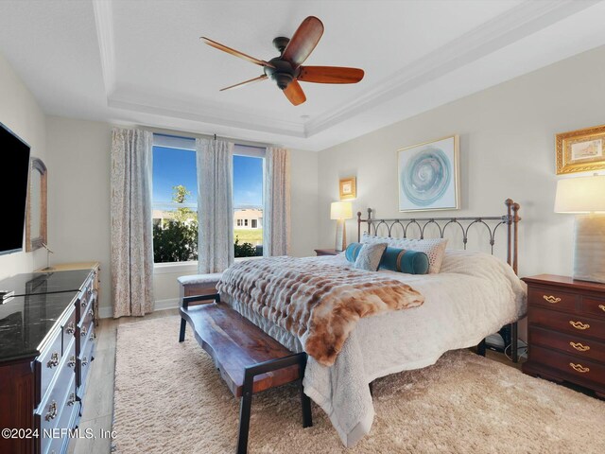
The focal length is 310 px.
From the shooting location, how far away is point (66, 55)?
249cm

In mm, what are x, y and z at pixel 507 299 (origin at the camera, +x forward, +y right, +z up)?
(2625, 1749, -618)

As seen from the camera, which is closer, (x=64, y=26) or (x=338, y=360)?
(x=338, y=360)

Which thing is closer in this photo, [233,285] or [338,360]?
[338,360]

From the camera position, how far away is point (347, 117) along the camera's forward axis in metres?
4.11

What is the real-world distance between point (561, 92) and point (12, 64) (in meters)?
4.66

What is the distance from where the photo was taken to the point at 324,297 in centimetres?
193

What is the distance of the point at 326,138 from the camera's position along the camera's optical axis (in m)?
5.03

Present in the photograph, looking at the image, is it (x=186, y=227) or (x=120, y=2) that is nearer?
(x=120, y=2)

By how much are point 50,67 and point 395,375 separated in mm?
3902

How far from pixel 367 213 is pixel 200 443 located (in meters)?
3.67

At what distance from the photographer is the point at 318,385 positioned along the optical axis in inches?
69.1

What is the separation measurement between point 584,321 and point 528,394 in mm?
657

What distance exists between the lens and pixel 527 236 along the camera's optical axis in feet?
9.41

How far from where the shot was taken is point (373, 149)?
461cm

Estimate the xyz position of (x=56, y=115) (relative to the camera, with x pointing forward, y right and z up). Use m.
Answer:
(3.88, -3.11, 1.40)

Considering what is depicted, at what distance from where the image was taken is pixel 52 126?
3.88 m

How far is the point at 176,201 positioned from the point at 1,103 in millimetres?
2615

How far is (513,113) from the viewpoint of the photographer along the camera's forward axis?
2.96m

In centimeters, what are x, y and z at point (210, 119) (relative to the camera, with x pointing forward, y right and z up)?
(430, -129, 150)

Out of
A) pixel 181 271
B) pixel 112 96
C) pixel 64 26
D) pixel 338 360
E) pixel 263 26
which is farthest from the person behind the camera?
pixel 181 271

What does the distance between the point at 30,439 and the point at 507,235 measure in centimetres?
358

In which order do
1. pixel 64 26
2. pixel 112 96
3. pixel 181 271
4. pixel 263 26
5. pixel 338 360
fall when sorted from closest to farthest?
pixel 338 360
pixel 64 26
pixel 263 26
pixel 112 96
pixel 181 271
